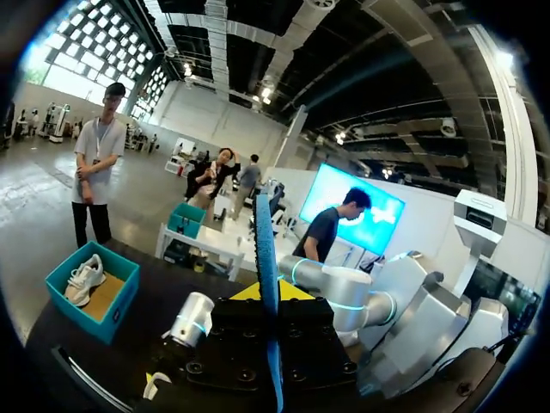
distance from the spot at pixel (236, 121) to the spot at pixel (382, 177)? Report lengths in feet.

Approximately 22.2 feet.

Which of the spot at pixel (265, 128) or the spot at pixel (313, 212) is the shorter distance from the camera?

The spot at pixel (313, 212).

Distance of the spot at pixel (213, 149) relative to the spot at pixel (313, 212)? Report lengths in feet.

Approximately 22.3 feet.

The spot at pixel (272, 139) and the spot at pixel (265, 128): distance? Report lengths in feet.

Approximately 2.0 feet.

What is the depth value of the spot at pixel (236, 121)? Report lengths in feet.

Approximately 23.9 feet.

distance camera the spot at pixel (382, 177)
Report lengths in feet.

Approximately 21.5 feet.

